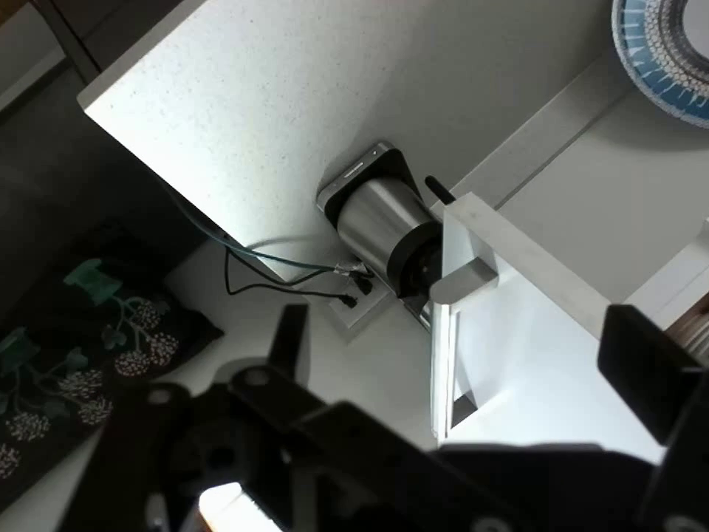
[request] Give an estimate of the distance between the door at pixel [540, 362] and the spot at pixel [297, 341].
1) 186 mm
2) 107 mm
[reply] 1
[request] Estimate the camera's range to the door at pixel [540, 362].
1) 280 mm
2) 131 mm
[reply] 1
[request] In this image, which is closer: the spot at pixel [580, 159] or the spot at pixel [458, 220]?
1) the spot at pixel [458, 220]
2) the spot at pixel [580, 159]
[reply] 1
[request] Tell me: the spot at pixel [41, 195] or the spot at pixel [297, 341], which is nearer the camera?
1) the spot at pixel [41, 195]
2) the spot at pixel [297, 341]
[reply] 2
